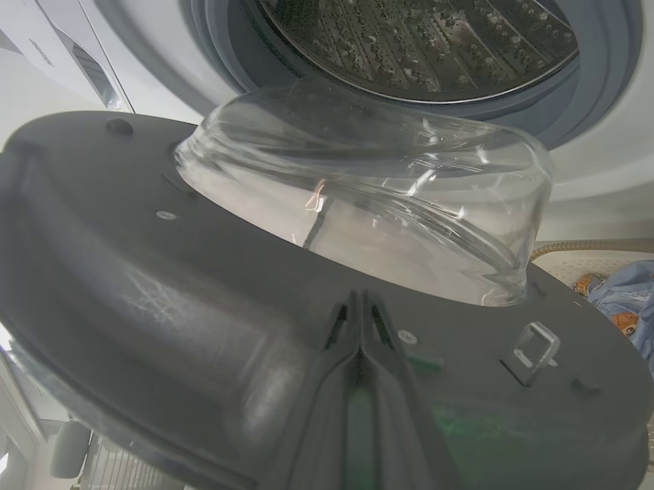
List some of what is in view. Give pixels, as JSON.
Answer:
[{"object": "glass bowl", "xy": [378, 205]}, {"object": "steel drum", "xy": [426, 40]}]

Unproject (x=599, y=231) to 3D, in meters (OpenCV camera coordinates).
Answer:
(0.348, -0.018, 0.401)

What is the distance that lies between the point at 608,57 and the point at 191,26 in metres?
0.282

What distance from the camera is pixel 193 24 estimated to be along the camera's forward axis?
0.259 metres

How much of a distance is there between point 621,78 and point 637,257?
27.1 cm

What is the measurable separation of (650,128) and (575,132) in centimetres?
4.7

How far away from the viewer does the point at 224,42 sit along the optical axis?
0.271 metres

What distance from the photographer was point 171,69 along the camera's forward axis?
319 millimetres

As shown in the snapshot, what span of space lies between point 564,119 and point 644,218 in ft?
0.641

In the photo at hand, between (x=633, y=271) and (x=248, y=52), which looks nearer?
(x=248, y=52)

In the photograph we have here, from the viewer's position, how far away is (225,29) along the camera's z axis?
259mm

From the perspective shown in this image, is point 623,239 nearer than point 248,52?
No

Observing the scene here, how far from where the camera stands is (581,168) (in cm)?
30.2

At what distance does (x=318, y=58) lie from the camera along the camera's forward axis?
0.353 metres

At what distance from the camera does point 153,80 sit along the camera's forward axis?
34.7cm

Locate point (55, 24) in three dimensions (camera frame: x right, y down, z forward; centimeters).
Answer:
(-24.0, -19.5, 29.9)

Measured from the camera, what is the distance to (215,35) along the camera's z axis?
26.6 cm
